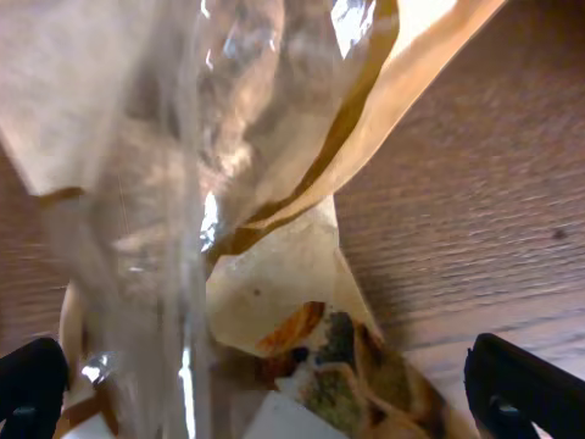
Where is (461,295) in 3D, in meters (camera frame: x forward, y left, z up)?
(0.118, -0.049, -0.022)

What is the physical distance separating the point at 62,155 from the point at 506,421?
13.7 cm

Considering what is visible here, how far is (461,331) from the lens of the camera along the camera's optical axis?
11.6cm

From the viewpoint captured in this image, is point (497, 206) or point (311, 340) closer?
point (311, 340)

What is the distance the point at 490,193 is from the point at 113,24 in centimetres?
12.8

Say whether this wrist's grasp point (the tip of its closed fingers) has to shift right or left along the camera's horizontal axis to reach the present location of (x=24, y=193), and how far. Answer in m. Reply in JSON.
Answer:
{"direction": "left", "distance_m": 0.079}

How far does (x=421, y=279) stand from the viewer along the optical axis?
11.8 centimetres

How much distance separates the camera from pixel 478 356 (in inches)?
3.66

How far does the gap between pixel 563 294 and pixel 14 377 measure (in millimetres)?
141

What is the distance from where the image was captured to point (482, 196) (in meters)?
0.122

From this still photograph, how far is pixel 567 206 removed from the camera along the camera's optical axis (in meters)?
0.122

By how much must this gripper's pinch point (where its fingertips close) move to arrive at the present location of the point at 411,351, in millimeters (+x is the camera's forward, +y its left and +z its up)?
(20, -39, -4)

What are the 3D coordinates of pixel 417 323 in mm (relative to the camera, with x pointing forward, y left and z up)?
(117, -36, -30)

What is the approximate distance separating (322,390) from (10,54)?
0.139 meters

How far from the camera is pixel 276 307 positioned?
0.075 metres

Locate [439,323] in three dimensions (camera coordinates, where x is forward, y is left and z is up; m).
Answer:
(0.117, -0.043, -0.030)

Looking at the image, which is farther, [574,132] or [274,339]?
[574,132]

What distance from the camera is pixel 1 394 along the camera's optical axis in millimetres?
70

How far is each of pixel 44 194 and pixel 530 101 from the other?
15.5 centimetres

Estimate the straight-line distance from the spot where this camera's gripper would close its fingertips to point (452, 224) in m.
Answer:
0.067

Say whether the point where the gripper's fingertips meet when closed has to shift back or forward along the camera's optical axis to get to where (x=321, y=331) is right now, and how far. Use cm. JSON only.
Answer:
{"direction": "back", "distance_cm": 2.2}

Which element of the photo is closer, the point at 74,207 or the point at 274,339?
the point at 274,339

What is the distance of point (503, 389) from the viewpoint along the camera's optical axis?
0.084 metres

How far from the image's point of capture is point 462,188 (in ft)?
0.401

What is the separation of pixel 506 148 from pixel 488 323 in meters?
0.054
